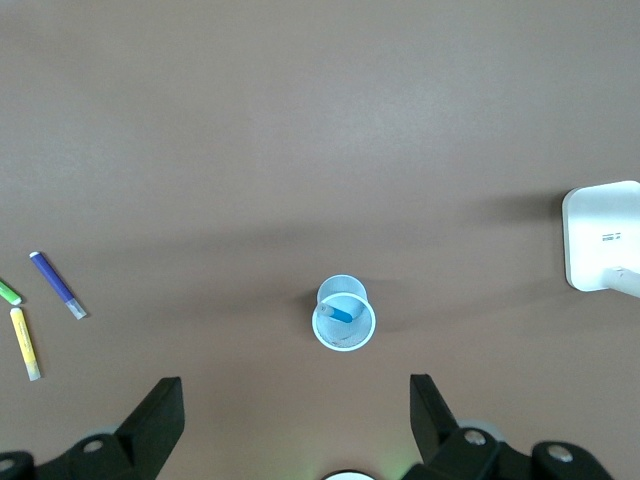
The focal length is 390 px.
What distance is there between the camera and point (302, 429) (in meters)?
0.692

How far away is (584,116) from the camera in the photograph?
582 millimetres

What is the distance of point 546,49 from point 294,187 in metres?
0.427

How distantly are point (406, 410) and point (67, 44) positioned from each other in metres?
0.807

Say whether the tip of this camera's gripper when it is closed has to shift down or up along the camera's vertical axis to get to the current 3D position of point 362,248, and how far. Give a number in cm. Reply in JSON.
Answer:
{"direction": "up", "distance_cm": 4.9}

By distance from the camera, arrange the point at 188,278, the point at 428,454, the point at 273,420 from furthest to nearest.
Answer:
the point at 273,420 → the point at 188,278 → the point at 428,454

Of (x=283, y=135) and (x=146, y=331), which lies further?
(x=146, y=331)

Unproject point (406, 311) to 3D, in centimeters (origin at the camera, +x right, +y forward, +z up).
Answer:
(14.1, 64.7, -11.7)

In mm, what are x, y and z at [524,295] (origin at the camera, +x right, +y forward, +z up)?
(334, 637, -89)

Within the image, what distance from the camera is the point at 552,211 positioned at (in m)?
0.610

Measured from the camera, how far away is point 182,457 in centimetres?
70.9

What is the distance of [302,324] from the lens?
655 millimetres

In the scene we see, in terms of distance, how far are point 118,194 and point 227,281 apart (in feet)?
0.734

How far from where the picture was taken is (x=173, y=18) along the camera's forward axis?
1.868ft

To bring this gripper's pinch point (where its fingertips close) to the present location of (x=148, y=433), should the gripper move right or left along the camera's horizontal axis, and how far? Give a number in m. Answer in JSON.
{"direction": "left", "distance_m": 0.043}

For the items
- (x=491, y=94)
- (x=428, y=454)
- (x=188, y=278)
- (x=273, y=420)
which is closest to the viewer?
(x=428, y=454)

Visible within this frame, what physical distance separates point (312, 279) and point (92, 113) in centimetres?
43.3

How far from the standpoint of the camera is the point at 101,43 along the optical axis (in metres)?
0.578

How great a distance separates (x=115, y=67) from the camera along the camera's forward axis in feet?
1.916

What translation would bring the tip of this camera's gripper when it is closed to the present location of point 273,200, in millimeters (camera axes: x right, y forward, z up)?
(-67, 453, 125)

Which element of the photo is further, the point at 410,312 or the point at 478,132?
the point at 410,312

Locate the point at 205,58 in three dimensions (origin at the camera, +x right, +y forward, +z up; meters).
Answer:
(-0.176, 0.579, 0.276)

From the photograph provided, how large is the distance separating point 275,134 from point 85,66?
0.307m

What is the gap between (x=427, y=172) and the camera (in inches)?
23.75

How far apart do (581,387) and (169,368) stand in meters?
0.719

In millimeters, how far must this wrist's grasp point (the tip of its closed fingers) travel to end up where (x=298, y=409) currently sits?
574
